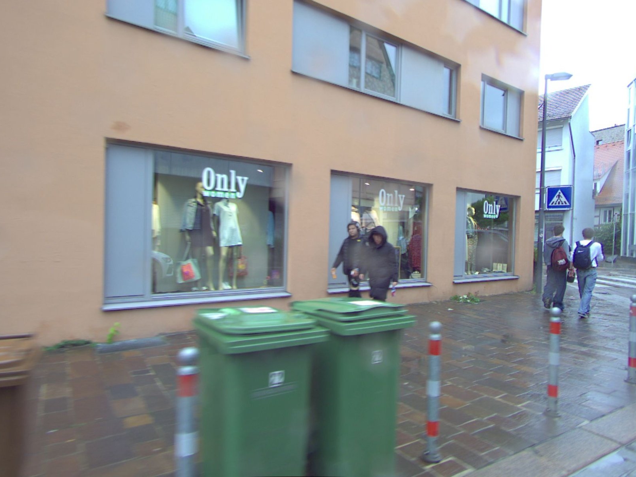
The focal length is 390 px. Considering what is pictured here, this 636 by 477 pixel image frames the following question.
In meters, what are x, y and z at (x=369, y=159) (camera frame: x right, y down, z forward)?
(1.04, -1.54, 8.00)

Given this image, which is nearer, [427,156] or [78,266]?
[78,266]

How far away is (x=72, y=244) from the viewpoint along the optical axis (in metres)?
4.94

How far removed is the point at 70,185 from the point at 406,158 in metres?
6.44

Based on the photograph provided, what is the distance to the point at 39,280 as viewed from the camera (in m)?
4.76

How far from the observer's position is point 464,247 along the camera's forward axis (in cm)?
1103

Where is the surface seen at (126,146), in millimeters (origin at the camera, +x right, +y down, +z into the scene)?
(-2708, -1247, 5423)

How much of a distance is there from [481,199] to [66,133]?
9.57m

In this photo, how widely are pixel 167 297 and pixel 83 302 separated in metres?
1.14

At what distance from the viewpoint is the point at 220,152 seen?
616 centimetres

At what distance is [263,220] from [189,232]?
5.04ft

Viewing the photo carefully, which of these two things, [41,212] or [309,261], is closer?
[41,212]

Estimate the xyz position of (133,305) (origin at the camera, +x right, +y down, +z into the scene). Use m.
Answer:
(-2.59, 0.90, 5.38)

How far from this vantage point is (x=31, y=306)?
471cm

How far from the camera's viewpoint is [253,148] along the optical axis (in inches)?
255

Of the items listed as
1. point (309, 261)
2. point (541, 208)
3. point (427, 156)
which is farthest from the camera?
point (541, 208)

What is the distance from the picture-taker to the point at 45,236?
4.77 m

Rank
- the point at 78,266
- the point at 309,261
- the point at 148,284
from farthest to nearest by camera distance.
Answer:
the point at 309,261
the point at 148,284
the point at 78,266

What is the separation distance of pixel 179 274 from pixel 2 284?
237 centimetres

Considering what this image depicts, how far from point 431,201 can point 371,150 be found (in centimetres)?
216

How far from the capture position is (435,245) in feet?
30.8

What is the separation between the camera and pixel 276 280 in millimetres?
7072

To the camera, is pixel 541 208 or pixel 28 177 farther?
pixel 541 208
